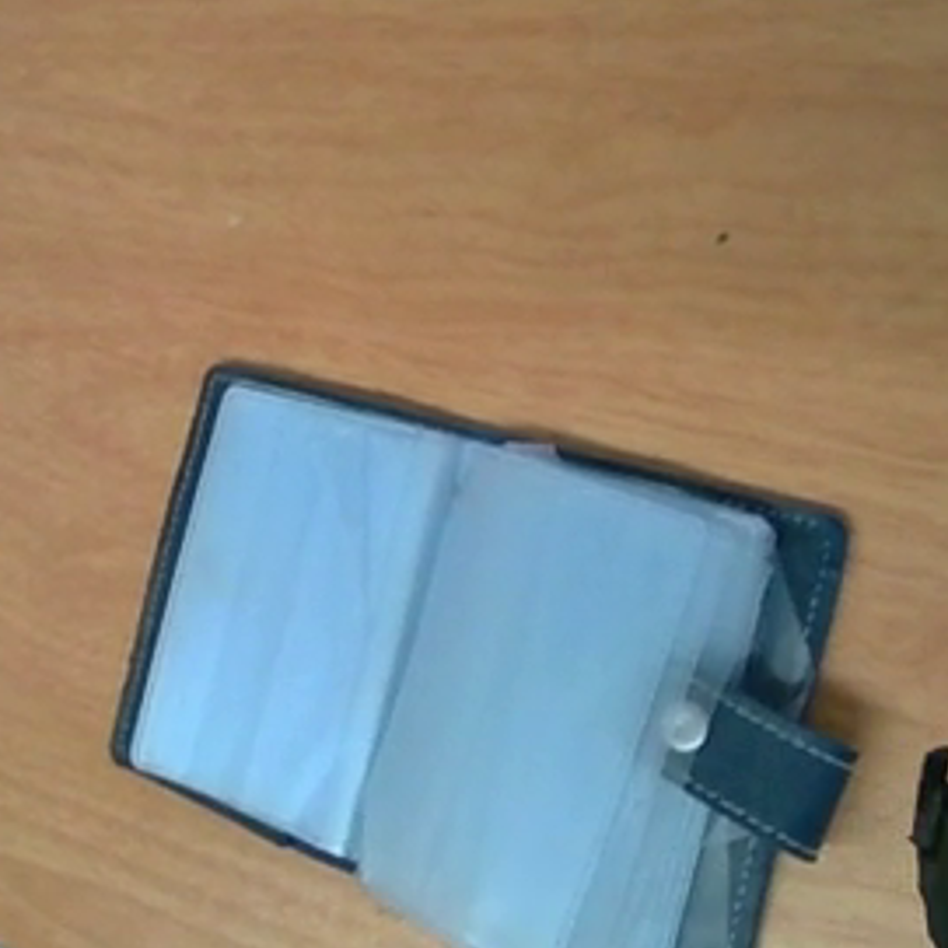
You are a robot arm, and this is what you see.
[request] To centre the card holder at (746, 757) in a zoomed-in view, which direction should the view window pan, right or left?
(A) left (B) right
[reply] (B) right
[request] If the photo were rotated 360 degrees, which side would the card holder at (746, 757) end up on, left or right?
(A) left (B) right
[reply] (B) right
